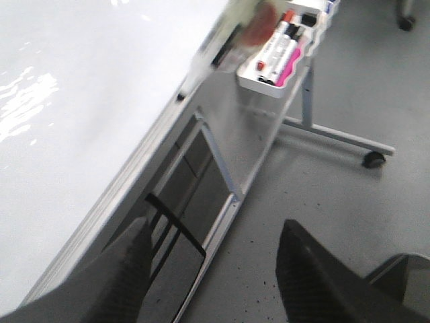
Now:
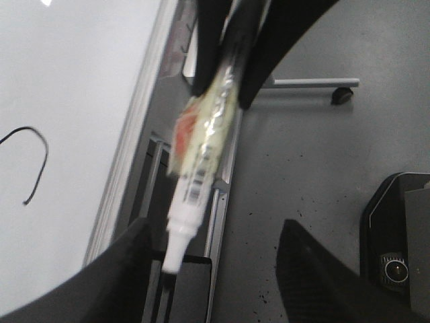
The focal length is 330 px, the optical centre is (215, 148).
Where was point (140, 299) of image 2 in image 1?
on the gripper
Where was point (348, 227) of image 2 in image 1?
hidden
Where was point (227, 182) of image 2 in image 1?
[243, 192]
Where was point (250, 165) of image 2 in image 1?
[266, 197]
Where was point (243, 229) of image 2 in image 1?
[240, 254]
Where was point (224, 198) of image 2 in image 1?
[235, 206]
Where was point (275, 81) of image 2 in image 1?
[313, 125]
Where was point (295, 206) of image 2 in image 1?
hidden
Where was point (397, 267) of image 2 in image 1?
out of view
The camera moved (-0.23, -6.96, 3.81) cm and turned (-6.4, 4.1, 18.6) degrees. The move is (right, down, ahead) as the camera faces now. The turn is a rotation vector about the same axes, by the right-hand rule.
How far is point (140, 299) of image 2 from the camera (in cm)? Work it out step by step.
Match in image 1: it moves with the camera, so can't triangulate
Estimated depth ≈ 10.1 cm
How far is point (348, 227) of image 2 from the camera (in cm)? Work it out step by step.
Match in image 1: hidden, so can't triangulate
Estimated depth ≈ 98.3 cm
